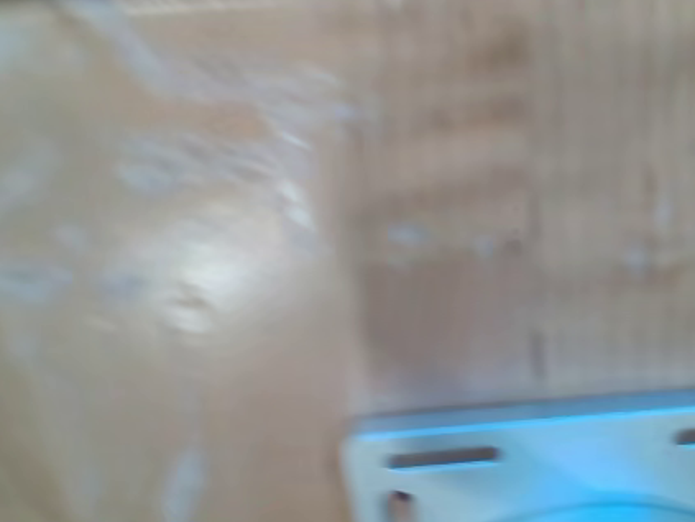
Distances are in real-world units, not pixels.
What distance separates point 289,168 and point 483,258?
52 mm

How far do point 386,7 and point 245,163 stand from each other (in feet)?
0.159

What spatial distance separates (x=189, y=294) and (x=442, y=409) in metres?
0.073

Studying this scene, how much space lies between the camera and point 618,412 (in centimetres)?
25.4

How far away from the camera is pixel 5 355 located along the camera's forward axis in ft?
0.852

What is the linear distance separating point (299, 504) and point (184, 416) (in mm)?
42

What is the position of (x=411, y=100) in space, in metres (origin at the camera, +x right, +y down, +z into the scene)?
(0.014, -0.036, 0.223)

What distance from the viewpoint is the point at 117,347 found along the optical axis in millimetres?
257

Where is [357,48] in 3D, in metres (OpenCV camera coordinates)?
(0.002, -0.046, 0.217)

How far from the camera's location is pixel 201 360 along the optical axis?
259 millimetres

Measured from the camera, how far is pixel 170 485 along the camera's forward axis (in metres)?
0.279

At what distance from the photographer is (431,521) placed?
26.8 centimetres

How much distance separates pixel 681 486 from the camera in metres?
0.260

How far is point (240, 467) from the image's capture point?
0.904ft

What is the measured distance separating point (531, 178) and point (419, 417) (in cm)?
7.3

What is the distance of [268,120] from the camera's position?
226mm

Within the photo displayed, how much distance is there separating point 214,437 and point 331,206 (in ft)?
0.251

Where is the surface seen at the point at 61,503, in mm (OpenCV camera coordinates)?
(-79, 67, 283)
